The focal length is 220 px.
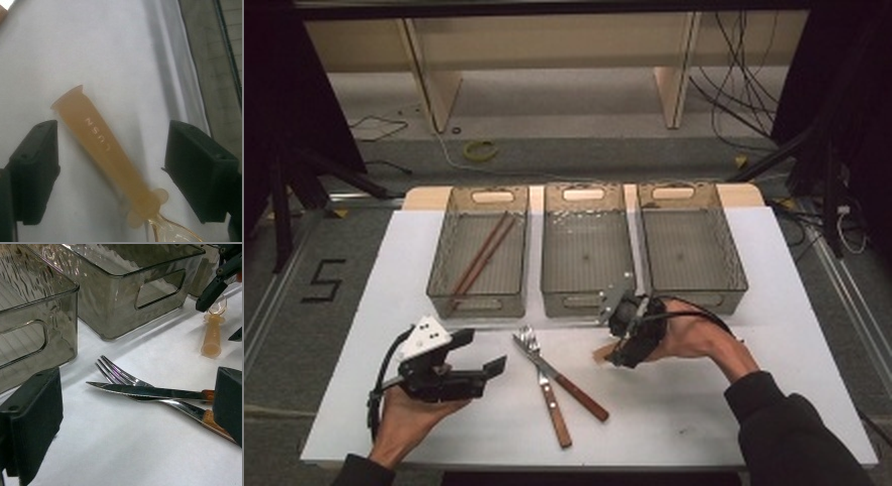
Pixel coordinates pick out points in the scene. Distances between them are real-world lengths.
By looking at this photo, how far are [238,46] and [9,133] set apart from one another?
0.152m

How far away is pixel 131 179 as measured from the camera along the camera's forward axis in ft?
0.387

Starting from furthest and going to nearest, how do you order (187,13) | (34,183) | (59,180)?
(187,13) → (59,180) → (34,183)

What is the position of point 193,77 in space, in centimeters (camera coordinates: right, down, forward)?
(4.5, -2.7, 14.4)

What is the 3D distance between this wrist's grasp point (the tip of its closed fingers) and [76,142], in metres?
0.023

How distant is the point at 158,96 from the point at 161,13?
55 millimetres

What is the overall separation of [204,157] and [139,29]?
0.095 metres

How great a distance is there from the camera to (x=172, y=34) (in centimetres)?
14.5

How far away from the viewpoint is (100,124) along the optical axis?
116mm

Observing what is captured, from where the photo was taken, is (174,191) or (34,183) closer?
(34,183)

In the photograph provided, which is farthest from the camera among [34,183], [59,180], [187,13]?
[187,13]

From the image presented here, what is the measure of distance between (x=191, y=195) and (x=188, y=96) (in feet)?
0.237

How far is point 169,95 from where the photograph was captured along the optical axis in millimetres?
139

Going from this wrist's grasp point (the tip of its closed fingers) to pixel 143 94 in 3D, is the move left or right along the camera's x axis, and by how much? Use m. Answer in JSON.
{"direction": "right", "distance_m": 0.019}

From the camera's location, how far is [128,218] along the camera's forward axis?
0.400 ft

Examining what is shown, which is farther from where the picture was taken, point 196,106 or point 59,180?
point 196,106

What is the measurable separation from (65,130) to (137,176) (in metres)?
0.048

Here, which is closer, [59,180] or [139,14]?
[59,180]

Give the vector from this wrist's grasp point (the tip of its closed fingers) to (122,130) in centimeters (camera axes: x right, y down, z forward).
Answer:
(0.7, -0.1, 1.8)

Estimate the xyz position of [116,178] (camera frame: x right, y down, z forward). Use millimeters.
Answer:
(-3, 31, 117)

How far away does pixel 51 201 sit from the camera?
117 millimetres

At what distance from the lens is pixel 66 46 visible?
5.06 inches

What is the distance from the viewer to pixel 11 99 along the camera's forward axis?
0.118 metres

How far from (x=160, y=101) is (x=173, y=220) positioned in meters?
0.070

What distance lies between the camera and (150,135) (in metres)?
0.134

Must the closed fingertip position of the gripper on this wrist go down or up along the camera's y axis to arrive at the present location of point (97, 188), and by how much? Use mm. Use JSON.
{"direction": "down", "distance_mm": 31}

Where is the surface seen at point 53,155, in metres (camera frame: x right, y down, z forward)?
(-0.028, 0.014, 0.088)
